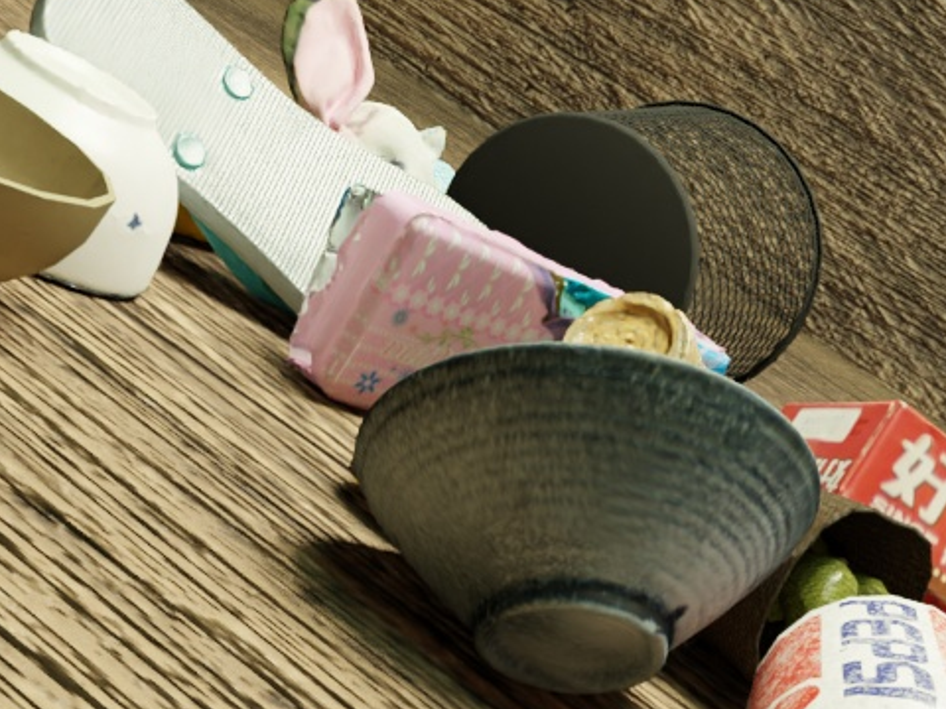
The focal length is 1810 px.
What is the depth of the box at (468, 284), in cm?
76.7
